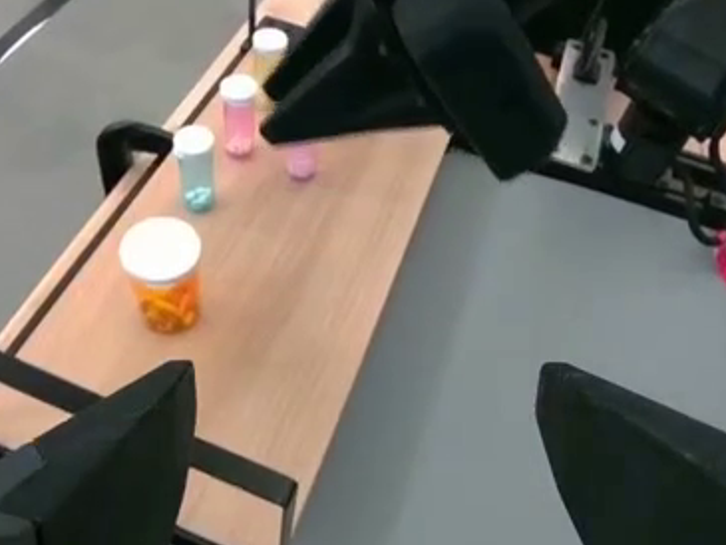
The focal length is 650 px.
The camera's distance to the spot at pixel (18, 34) comes out to 189.0 cm.
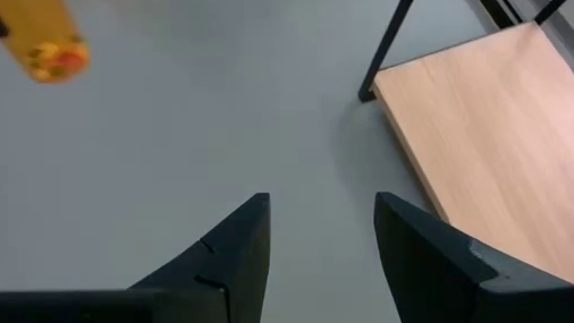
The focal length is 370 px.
The camera's distance to the spot at pixel (523, 142) comes out to 32.8 cm.
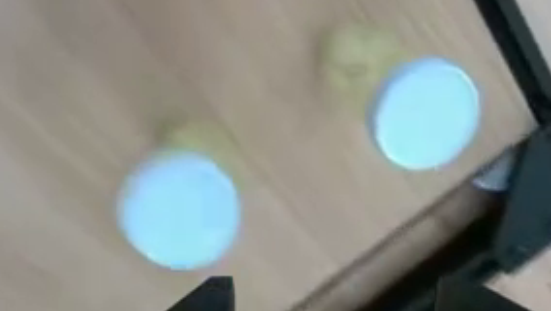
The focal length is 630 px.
The camera's distance to the spot at pixel (388, 0) comes out to 20.0 cm.
